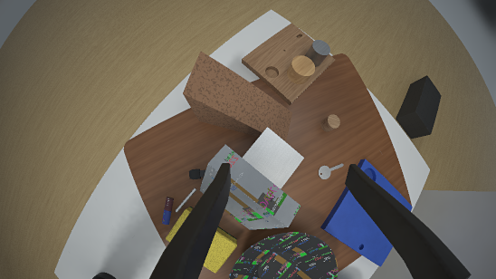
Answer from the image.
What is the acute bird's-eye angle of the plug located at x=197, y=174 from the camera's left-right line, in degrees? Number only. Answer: 6
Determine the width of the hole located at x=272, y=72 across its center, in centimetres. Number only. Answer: 2.7
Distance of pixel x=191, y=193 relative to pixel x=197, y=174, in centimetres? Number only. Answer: 3.7
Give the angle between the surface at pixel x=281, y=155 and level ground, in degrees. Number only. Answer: 0
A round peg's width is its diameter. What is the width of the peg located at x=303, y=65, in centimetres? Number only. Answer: 4.6
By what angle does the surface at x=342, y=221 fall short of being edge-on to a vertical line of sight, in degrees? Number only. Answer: 90
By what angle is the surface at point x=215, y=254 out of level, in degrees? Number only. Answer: 0
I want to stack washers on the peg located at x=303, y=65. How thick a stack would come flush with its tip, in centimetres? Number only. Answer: 3.6
